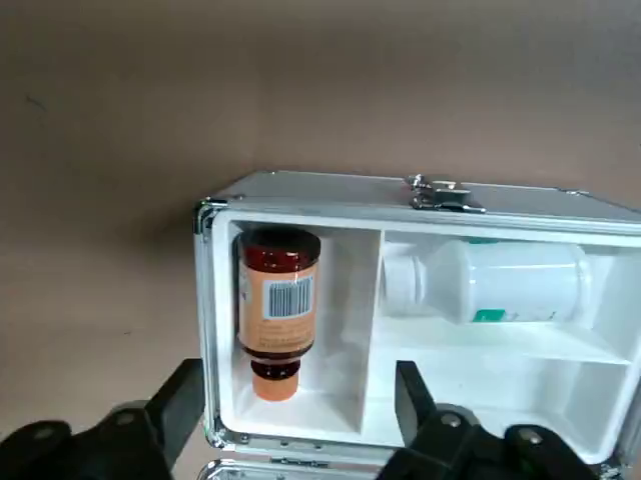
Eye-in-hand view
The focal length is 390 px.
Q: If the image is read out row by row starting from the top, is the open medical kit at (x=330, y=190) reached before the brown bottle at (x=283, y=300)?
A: yes
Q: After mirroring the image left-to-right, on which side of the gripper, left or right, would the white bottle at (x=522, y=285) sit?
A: left
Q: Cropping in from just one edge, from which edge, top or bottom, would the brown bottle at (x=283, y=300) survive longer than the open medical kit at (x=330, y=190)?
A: top
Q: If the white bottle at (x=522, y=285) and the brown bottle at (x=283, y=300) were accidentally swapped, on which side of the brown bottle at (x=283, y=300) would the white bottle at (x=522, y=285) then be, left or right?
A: left
